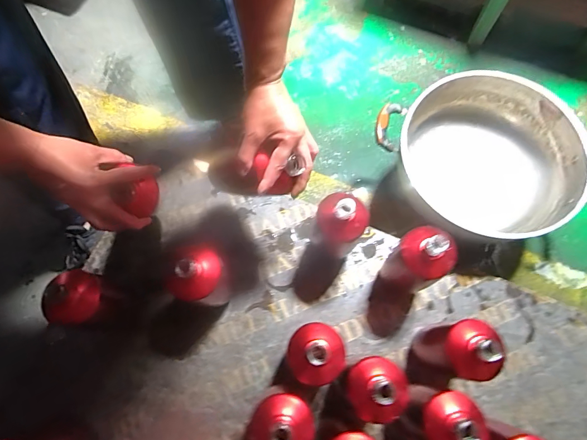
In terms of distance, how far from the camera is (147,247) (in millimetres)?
697

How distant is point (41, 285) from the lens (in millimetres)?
754

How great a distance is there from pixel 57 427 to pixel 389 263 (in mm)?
637

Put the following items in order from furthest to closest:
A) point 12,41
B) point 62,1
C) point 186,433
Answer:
1. point 62,1
2. point 186,433
3. point 12,41

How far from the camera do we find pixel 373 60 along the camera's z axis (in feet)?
3.123

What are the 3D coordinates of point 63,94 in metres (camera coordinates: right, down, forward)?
(-0.364, -0.199, 0.566)

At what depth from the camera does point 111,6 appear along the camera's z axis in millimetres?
1008

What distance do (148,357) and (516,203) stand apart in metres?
0.778

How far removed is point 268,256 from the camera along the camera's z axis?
0.695 meters

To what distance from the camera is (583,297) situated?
768 millimetres

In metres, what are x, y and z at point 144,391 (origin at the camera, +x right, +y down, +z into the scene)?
(-0.253, 0.291, 0.609)

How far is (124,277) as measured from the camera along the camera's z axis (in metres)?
0.672

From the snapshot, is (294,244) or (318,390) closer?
(318,390)

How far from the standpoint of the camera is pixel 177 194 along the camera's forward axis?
72.7 cm

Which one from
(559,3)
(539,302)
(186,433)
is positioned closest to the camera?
(186,433)

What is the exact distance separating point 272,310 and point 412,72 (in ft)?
2.374

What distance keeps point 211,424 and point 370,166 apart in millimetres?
627

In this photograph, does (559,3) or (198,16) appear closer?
(198,16)

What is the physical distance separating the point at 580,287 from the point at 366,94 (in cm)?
65.9

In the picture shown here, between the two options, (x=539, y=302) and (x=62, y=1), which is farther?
(x=62, y=1)

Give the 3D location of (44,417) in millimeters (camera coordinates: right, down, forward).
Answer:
(-427, 339, 613)

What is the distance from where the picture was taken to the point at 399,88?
36.62 inches

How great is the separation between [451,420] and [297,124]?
1.359 ft
